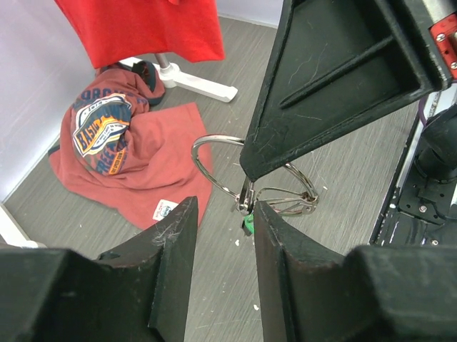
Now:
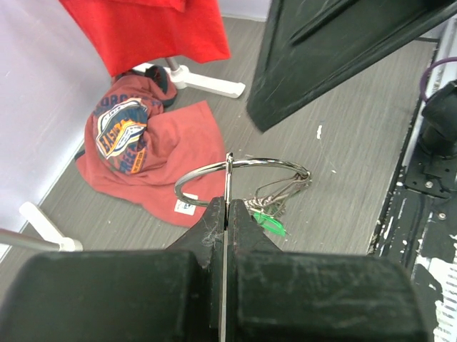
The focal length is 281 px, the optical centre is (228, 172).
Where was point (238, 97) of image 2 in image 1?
[230, 101]
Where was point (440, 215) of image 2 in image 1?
[432, 242]
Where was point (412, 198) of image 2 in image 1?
[405, 222]
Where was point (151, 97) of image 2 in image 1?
[136, 94]
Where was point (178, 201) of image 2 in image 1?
[157, 208]
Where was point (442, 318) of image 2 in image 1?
out of view
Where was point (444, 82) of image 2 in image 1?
[443, 103]
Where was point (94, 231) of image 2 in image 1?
[63, 234]
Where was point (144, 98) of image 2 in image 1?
[129, 95]
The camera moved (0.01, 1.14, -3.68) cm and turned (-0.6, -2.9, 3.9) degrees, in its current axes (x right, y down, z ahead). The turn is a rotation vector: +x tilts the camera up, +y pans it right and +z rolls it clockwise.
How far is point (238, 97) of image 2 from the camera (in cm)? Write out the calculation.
Same point in image 1: (230, 101)
Lens distortion: small
Without the rotation = (230, 101) rotated by (0.6, 2.9, -3.9) degrees = (239, 97)
Disparity in x = 239 - 238 = 1 px, too small to triangulate
Depth by eye ≈ 65.4 cm
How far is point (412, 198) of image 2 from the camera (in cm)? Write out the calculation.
Same point in image 1: (405, 222)
Lens distortion: small
Without the rotation = (405, 222) rotated by (0.6, 2.9, -3.9) degrees = (428, 208)
Disparity in x = 428 - 412 = 16 px
Pixels from centre = 428 - 228 = 200 px
Depth = (focal length × move right - pixels from centre × move ahead) / disparity = (281 × 0.01 - 200 × (-3.68)) / 16 = (2.81 - (-736)) / 16 = 738.81 / 16 = 46.2 cm
